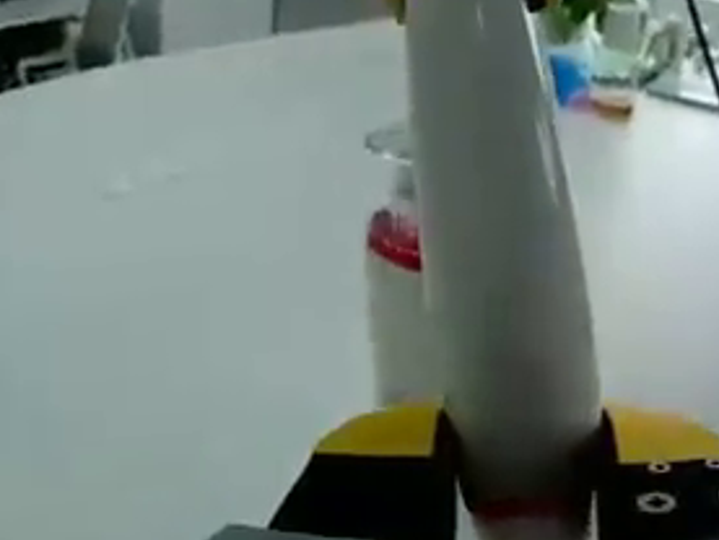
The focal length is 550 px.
Of the red label near (393,240) and the white tube near (484,185), the one farther from the camera is the red label.
The camera is separated from the white table near (107,289) by 406 mm.
The spot at (556,92) lies at roughly 766 mm from the camera.
The scene depth at the spot at (206,346) is 357 mm.
The camera is separated from the spot at (616,359) by 327 mm.
Of the spot at (683,170) and the spot at (151,517), the one nearer the lens is the spot at (151,517).
In this photo, of the spot at (224,266) and the spot at (473,120), the more distant one is the spot at (224,266).
